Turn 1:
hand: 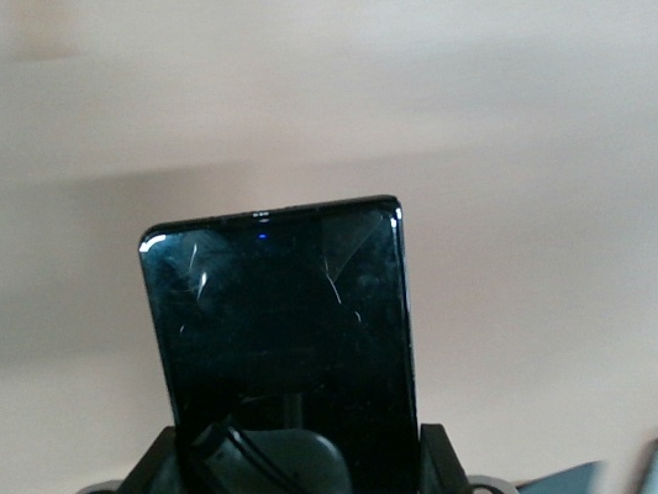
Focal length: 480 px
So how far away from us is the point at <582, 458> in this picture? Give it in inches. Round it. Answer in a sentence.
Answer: That's 17 in.
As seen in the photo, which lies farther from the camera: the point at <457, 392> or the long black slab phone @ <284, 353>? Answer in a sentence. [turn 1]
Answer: The point at <457, 392> is further away.
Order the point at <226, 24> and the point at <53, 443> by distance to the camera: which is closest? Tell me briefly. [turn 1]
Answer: Should be the point at <226, 24>.
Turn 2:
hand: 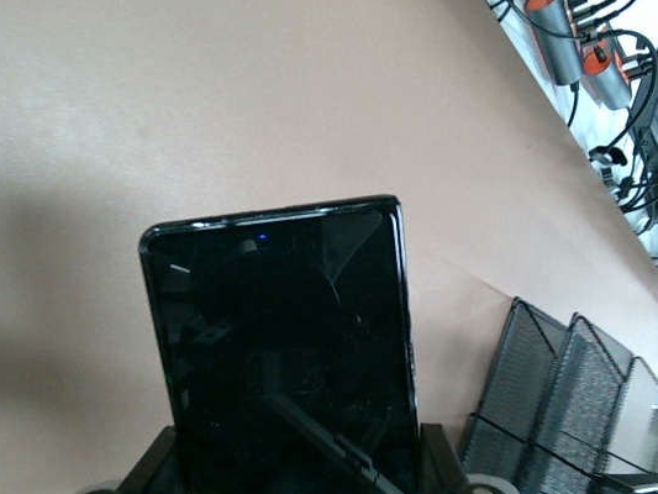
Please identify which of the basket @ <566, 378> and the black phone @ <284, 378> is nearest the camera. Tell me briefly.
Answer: Closer: the black phone
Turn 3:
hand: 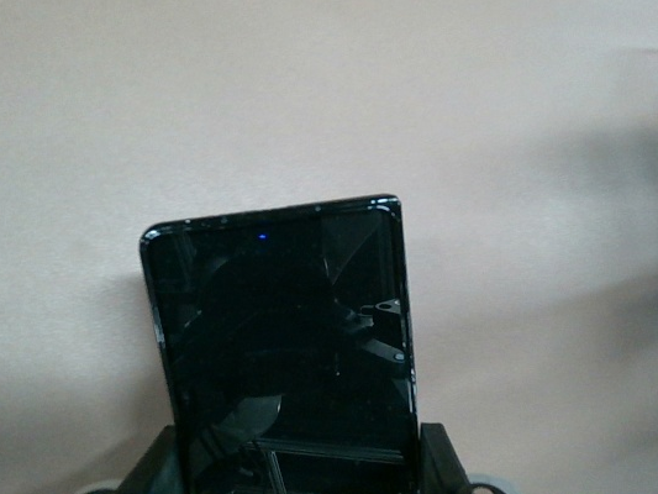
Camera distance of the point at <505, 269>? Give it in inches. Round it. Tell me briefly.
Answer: Around 9 in.
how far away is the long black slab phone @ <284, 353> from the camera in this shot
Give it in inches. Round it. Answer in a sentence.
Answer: The depth is 5 in.
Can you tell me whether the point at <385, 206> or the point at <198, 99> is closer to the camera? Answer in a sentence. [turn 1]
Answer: The point at <385, 206> is nearer.
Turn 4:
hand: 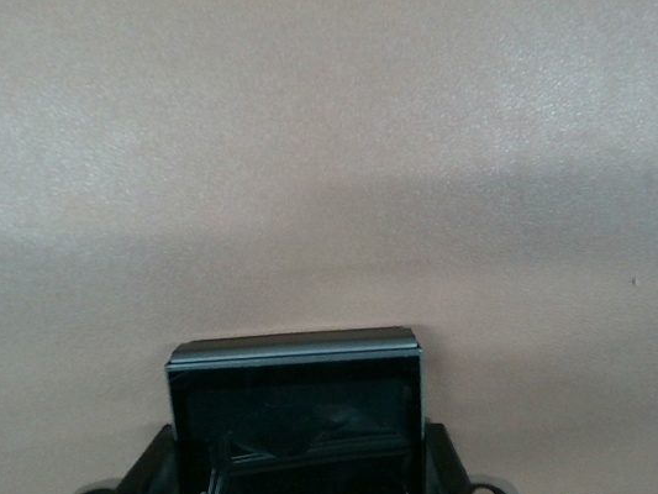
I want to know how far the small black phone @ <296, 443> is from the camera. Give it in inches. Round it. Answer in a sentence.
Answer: That's 5 in.
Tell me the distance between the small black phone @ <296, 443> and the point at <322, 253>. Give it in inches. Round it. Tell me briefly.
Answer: Roughly 2 in.
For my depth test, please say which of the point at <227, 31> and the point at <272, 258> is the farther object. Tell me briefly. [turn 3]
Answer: The point at <227, 31>, by depth.
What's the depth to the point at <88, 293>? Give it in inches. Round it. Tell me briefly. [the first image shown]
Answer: Around 9 in.
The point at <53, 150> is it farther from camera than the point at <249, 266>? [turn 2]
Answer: Yep.
